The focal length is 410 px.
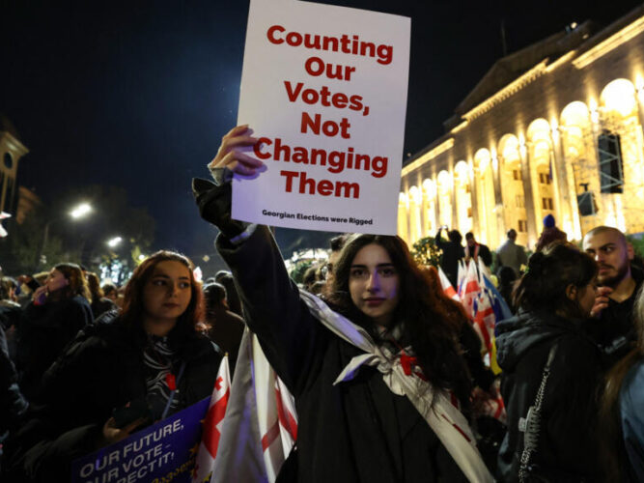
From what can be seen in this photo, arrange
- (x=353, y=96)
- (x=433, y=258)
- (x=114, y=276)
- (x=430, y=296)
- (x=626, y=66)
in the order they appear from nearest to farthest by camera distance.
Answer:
(x=353, y=96), (x=430, y=296), (x=433, y=258), (x=626, y=66), (x=114, y=276)

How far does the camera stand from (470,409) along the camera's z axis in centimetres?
190

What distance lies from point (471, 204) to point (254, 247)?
38430 mm

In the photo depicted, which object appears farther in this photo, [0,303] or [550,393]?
[0,303]

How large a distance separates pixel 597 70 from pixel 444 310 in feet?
99.4

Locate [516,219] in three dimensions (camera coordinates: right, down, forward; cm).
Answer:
(1648, -184, 3359)

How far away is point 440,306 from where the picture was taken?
207 centimetres

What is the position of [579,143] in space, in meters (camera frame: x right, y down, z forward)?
(18.17, -6.90, 27.59)

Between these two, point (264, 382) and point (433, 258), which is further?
point (433, 258)

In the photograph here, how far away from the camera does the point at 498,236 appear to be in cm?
3370

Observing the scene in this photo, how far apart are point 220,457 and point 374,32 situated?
6.17ft

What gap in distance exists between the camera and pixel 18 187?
4910 centimetres

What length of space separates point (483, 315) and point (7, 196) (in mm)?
53964

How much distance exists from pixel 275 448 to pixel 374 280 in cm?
84

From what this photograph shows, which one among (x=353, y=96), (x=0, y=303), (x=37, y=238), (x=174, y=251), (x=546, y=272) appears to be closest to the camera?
(x=353, y=96)

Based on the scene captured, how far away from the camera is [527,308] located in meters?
2.53

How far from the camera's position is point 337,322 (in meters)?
1.65

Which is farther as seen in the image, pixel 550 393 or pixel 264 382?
pixel 550 393

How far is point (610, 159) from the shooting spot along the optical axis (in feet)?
72.0

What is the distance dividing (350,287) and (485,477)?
3.14ft

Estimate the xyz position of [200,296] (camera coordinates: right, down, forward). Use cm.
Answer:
(-81, 37, 283)

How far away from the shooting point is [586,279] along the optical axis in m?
2.50

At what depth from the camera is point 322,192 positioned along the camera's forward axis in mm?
1611
